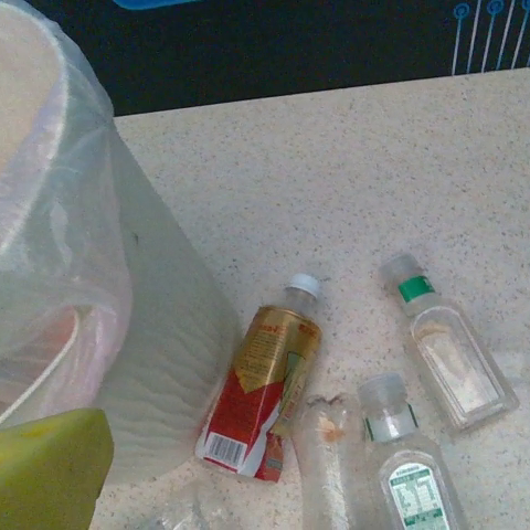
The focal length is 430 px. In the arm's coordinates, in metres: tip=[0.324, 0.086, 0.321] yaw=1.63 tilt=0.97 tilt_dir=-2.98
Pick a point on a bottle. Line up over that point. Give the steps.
Bottle: pixel (470, 389)
Spot straight below the gripper: (374, 485)
Offset right in the image ~ 0.079 m
Offset up in the image ~ 0.065 m
Image right, in the arm's axes = (cos(yaw), sin(yaw)) = (cos(1.63), sin(1.63)) = (-0.059, 0.998)
Image up, in the arm's axes = (-sin(yaw), cos(yaw)) = (-0.998, -0.059)
Move = offset right * image right + offset up * image up = 0.079 * (-0.059, 0.998) + 0.065 * (-0.998, -0.059) = (-0.070, 0.075) m
Goal = tip + move = (0.324, 0.086) + (-0.070, 0.075) = (0.254, 0.161) m
Distance to move = sqrt((-0.070)**2 + 0.075**2) = 0.103 m
Lined up already (within 0.02 m)? 0.103 >= 0.02, so no
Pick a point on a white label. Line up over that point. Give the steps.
White label: pixel (411, 483)
Spot straight below the gripper: (374, 485)
Offset right in the image ~ 0.026 m
Offset up in the image ~ 0.001 m
Image right, in the arm's axes = (cos(yaw), sin(yaw)) = (cos(1.63), sin(1.63)) = (-0.059, 0.998)
Image up, in the arm's axes = (-sin(yaw), cos(yaw)) = (-0.998, -0.059)
Move = offset right * image right + offset up * image up = 0.026 * (-0.059, 0.998) + 0.001 * (-0.998, -0.059) = (-0.003, 0.026) m
Goal = tip + move = (0.324, 0.086) + (-0.003, 0.026) = (0.321, 0.112) m
Distance to move = sqrt((-0.003)**2 + 0.026**2) = 0.026 m
Lined up already (within 0.02 m)? 0.026 >= 0.02, so no
